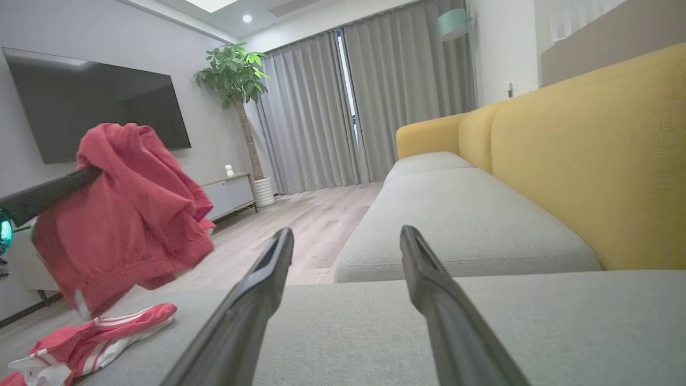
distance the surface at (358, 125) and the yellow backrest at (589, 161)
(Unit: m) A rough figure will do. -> 3.24 m
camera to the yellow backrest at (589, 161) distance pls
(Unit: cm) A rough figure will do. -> 54 cm
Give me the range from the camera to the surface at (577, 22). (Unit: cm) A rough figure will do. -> 125 cm
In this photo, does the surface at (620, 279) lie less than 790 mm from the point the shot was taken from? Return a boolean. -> true
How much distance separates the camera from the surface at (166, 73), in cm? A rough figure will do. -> 254 cm
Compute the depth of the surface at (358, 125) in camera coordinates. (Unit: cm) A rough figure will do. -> 357 cm
